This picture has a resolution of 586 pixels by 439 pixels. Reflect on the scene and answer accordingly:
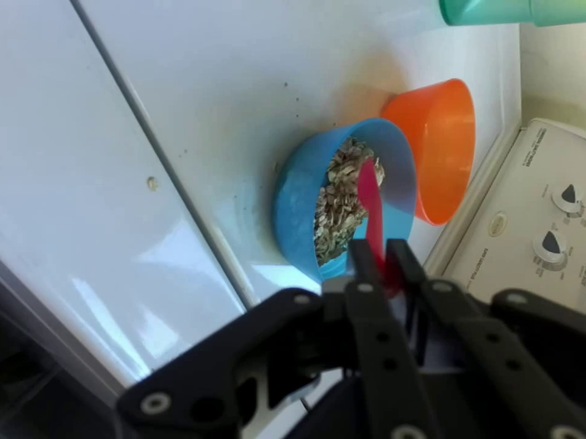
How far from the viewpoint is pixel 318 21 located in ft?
0.95

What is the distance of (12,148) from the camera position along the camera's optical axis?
170 millimetres

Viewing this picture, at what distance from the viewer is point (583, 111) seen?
71.4 cm

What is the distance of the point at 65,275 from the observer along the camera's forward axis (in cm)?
19.3

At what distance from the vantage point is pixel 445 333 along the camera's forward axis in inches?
4.22

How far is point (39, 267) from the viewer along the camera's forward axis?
0.603 ft

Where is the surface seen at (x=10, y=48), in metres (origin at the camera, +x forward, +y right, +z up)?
(0.165, -0.104, 0.063)

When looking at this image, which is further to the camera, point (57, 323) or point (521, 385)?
point (57, 323)

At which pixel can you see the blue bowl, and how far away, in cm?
(296, 214), 25.7 cm

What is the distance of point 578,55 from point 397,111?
503 millimetres

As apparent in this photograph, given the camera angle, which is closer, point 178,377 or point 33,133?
point 178,377

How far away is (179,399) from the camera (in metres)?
0.09

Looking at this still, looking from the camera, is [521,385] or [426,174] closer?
[521,385]

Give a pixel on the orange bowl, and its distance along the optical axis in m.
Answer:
[448, 159], 0.414 m

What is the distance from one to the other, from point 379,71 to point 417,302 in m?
0.27

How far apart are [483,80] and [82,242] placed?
0.52m

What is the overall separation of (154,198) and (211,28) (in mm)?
92

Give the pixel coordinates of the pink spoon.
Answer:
(370, 195)

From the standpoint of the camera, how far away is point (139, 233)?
0.22 metres

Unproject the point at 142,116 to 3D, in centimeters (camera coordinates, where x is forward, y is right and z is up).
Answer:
(21.0, -7.0, 4.8)
